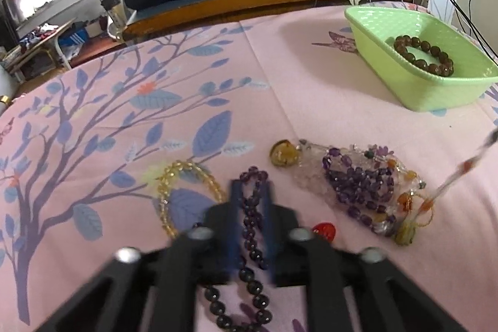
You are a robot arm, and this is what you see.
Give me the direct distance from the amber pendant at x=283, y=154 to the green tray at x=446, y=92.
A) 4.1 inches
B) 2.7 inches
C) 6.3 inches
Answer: C
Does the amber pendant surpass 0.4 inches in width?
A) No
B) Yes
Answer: B
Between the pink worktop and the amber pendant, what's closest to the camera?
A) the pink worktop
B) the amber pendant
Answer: B
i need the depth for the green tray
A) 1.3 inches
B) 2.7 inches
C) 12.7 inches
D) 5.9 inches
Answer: D
